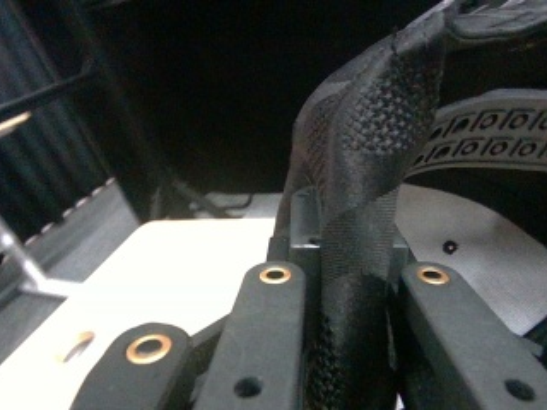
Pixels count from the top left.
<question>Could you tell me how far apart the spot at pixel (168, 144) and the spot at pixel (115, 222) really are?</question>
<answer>2.8 feet</answer>
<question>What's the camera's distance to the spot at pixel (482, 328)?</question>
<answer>0.2 feet</answer>
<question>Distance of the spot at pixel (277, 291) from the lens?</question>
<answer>0.2 feet</answer>
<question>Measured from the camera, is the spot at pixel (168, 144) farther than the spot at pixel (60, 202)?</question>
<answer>no</answer>
